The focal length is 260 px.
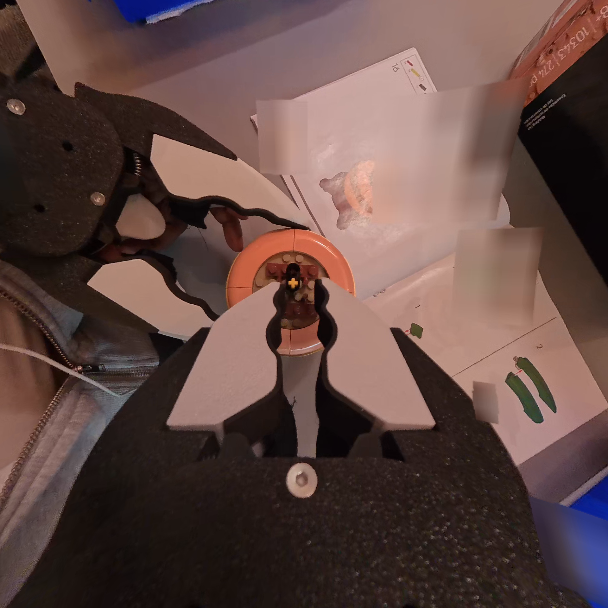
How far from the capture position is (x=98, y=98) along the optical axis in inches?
4.58

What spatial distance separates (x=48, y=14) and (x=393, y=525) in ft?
1.398

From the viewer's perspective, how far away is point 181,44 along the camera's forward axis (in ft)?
0.771

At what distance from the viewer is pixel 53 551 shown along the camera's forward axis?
0.044 m

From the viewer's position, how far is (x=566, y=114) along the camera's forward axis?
8.36 inches

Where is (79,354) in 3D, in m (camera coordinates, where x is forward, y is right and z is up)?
(0.195, -0.172, -0.038)

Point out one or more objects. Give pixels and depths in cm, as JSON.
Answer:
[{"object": "pot", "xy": [329, 250], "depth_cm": 15.9}, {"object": "yellow-tipped stem", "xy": [292, 282], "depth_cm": 14.1}, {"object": "open instruction booklet", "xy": [427, 329], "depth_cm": 23.3}]

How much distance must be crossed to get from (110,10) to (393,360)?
0.382m

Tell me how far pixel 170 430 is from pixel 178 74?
307 mm

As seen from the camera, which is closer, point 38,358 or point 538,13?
point 38,358

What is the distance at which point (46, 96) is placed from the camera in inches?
4.24

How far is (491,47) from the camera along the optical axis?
0.841 feet

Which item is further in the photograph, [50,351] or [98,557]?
[50,351]

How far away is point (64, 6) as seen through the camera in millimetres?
230

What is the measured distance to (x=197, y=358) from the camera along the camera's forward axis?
80 mm

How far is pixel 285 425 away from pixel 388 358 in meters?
0.169

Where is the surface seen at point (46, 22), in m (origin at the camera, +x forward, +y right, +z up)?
(0.228, -0.230, 0.251)

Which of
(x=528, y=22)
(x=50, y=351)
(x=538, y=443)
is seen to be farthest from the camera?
(x=528, y=22)
